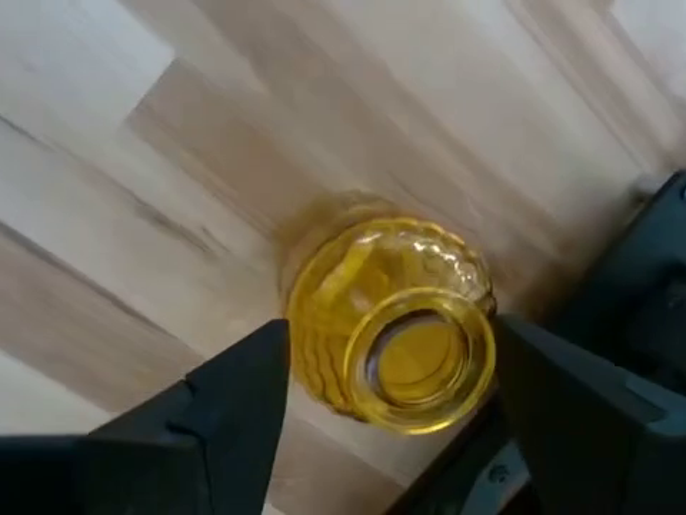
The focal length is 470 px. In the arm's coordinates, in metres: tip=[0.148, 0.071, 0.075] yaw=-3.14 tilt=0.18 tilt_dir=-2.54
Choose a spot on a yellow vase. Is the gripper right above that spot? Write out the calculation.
Yellow vase: pixel (418, 335)
Going straight down, the gripper lands at: (386, 326)
Offset right in the picture ≈ 0.008 m
Offset up in the picture ≈ -0.003 m
Picture right, in the arm's axes = (cos(yaw), sin(yaw)) = (cos(-3.14), sin(-3.14)) = (-1.000, -0.002)
Picture up, in the arm's axes = (-sin(yaw), cos(yaw)) = (0.002, -1.000)
Move = offset right × picture right + offset up × picture up = 0.008 × (-1.000, -0.002) + (-0.003) × (0.002, -1.000) = (-0.008, 0.003) m
New position = tip + move = (0.148, 0.071) + (-0.008, 0.003) = (0.140, 0.074) m
Length of the move = √((-0.008)² + 0.003²) = 0.009 m
Lined up (within 0.02 m)? 0.009 < 0.02, so yes
